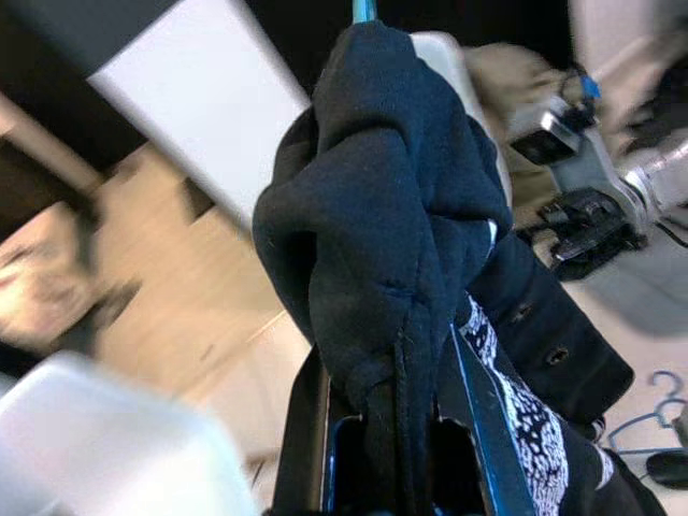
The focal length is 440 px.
**Question:** Give the 3D distance separating the spot at pixel <361, 27> and the spot at pixel <382, 429>. Give it in inches. Answer in JSON.
**Answer:** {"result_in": 3.6}

**Question:** Can you tell how far the spot at pixel <364, 318> is from the camera, in inches? Answer in JSON.
**Answer:** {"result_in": 2.7}

**Question:** How much greater is the camera distance to the spot at pixel <321, 138> than to the spot at pixel <471, 429>, in inches? Answer in JSON.
**Answer:** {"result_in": 1.0}

**Question:** The spot at pixel <337, 137> and the spot at pixel <382, 429>: which of them is farther from the lens? Answer in JSON.
**Answer:** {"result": "spot at pixel <337, 137>"}

**Question:** Estimate depth: the spot at pixel <486, 418>. Give it in inches. Answer in JSON.
**Answer:** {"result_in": 2.6}

